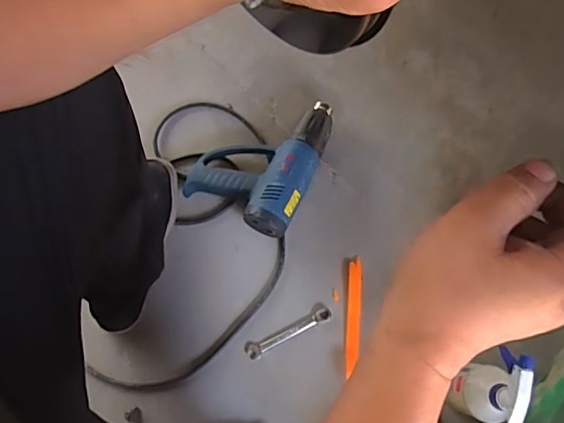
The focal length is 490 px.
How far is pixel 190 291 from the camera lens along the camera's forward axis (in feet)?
2.639

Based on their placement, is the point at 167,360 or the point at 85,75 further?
the point at 167,360

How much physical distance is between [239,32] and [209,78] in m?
0.099

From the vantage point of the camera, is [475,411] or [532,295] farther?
[475,411]

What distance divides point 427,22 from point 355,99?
0.199m

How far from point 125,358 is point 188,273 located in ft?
0.536

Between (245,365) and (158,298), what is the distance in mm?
180

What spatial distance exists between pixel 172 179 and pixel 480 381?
0.548 metres

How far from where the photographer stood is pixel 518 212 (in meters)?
0.260

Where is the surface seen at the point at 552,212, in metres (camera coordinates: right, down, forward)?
(0.160, 0.001, 0.290)

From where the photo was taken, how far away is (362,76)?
88.5 centimetres

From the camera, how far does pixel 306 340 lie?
0.764 metres

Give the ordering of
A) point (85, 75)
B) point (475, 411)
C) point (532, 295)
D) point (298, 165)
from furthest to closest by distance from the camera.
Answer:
point (298, 165) → point (475, 411) → point (85, 75) → point (532, 295)

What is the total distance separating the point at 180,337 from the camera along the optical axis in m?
0.781

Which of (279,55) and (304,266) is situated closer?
(304,266)

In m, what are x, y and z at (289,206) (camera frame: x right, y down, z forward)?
(0.012, -0.007, 0.762)

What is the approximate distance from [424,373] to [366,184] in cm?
61.3

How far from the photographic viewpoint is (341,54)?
88.5 cm

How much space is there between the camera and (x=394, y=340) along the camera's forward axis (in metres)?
0.260

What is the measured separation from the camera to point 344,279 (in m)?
0.791

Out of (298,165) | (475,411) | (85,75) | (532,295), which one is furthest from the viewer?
(298,165)

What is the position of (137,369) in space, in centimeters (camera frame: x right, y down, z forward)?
(-22.5, 24.5, 76.1)

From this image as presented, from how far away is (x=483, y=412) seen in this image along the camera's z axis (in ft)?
2.042
